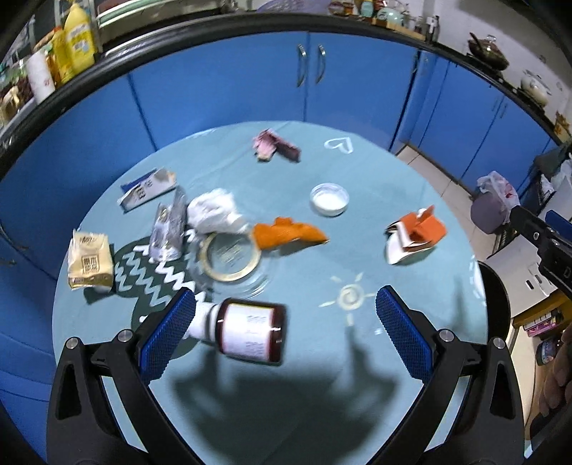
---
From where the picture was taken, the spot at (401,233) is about 20 cm away.
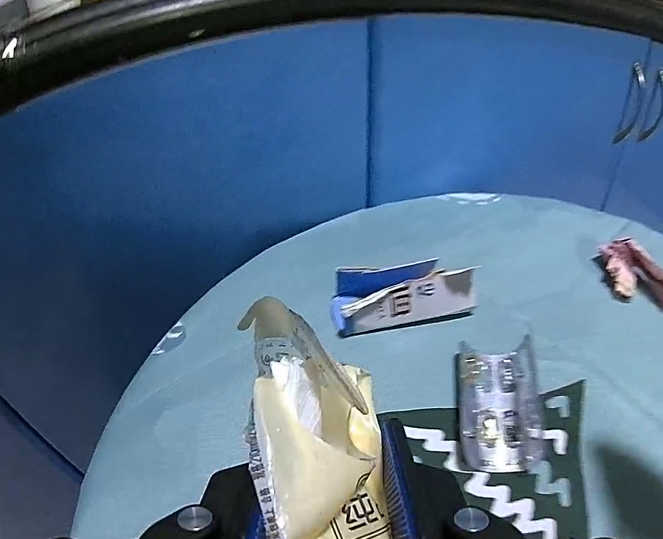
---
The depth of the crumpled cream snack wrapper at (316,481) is 8 cm.
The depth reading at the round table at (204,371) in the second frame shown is 25 cm.
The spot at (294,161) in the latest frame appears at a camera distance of 32 cm.
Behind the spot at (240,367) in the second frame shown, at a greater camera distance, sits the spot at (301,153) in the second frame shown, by 7 cm.
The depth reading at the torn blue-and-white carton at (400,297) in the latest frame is 26 cm.
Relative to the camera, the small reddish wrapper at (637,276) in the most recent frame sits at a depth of 29 cm.
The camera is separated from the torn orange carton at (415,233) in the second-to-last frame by 19 cm.
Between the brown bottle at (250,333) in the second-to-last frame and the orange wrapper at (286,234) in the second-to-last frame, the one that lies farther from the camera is the orange wrapper.
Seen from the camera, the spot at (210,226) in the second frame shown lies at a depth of 32 cm.
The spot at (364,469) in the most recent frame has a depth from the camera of 9 cm.
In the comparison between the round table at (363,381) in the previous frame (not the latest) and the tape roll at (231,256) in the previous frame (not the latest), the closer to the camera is the round table.
